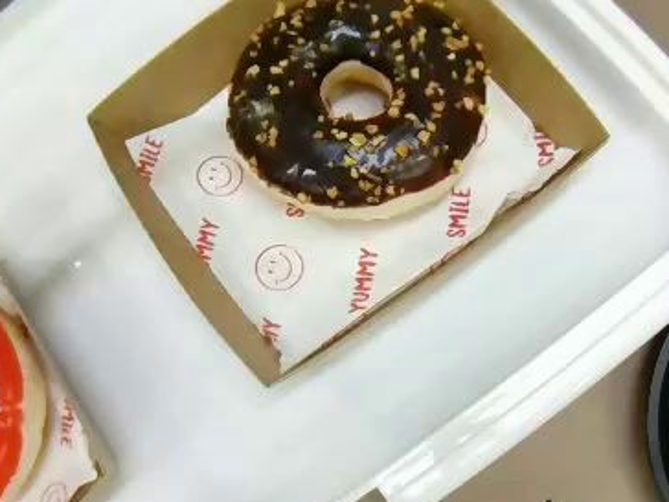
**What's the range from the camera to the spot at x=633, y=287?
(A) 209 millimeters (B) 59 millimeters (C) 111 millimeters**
(A)

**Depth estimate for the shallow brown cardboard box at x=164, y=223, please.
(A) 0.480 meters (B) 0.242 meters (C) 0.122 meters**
(B)

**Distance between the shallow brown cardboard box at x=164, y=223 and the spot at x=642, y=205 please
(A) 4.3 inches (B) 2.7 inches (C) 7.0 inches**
(C)

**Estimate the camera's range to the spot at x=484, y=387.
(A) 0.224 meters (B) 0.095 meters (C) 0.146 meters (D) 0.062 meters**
(A)

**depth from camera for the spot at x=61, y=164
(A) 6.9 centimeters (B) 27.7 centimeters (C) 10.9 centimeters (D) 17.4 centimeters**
(B)

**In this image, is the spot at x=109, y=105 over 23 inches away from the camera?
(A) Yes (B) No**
(B)

